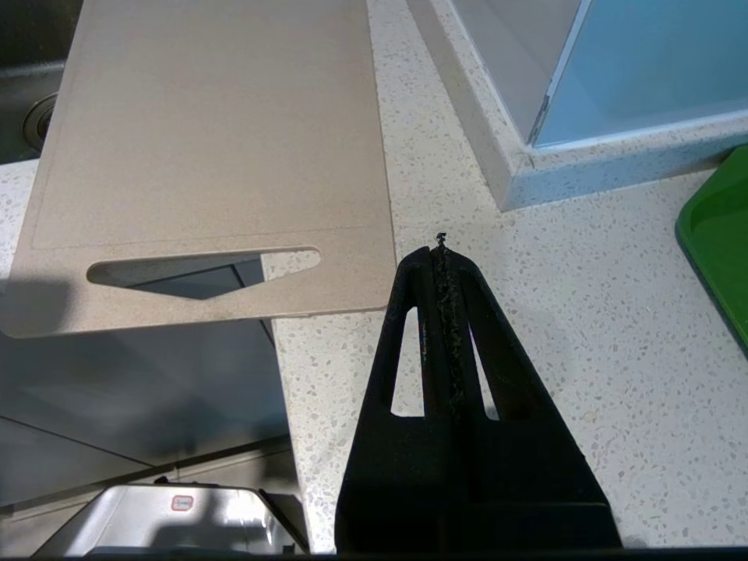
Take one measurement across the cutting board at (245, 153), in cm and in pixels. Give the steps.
True size: about 25.1 cm
Endpoints: (38, 170), (381, 143)
Size in pixels = sqrt((381 - 38)^2 + (170 - 143)^2) = 344 px
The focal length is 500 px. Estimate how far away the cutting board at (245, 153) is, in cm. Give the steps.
Depth = focal length * true size / size in pixels = 500 * 25.1 / 344 = 36.5 cm
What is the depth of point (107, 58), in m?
0.42
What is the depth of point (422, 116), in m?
0.41
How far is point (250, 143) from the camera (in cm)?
38.1
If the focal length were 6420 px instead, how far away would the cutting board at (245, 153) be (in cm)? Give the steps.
Depth = focal length * true size / size in pixels = 6420 * 25.1 / 344 = 468.4 cm
